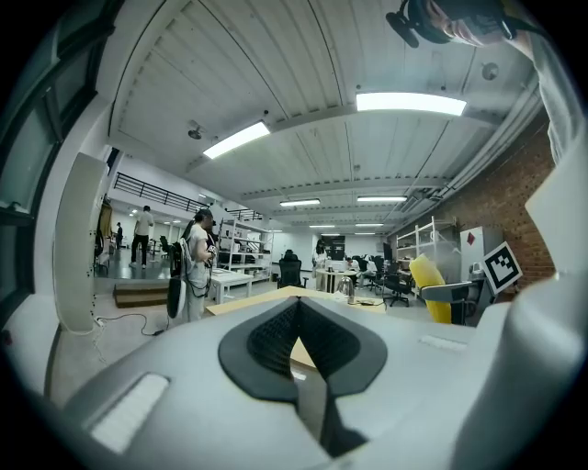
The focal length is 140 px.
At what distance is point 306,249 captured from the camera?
5.446 meters

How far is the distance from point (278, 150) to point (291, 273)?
2464 mm

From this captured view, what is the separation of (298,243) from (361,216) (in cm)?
272.8

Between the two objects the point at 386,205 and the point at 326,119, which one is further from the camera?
the point at 386,205

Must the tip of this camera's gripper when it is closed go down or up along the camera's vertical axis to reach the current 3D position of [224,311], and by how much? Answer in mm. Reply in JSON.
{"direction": "down", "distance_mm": 437}

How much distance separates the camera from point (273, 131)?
159.5 cm

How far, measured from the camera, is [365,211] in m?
4.401

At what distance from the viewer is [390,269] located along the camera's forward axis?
329.5 cm

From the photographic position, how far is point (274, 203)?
4.666 m

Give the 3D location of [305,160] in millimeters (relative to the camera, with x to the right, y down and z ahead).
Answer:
(172, -1337, 2427)

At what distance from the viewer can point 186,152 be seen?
2.093 m

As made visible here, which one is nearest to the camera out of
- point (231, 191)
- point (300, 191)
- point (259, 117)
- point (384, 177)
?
point (259, 117)

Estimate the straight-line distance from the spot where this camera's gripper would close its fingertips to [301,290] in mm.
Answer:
1428

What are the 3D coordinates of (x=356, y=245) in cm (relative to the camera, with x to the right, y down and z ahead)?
(252.5, 60.2, 547.1)

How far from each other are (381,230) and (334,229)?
191.4cm

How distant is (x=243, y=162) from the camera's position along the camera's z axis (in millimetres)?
2531

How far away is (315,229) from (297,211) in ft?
3.695

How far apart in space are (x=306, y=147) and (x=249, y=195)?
2.585 m

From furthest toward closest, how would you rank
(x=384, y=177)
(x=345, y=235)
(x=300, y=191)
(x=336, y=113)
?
(x=345, y=235) → (x=300, y=191) → (x=384, y=177) → (x=336, y=113)

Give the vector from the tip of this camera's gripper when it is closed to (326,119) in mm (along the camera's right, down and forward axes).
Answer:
(344, -1354, 1225)

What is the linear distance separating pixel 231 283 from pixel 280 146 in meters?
2.194

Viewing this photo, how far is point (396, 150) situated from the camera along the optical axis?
1808mm

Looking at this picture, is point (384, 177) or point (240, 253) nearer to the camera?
point (384, 177)

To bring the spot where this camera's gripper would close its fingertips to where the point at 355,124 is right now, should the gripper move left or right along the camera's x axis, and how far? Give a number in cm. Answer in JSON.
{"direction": "right", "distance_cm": 79.0}

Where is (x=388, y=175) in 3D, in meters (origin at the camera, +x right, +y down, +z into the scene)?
(1.980, -1.198, 2.548)

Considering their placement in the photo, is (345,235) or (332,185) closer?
(332,185)

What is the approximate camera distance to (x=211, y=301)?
2.342 m
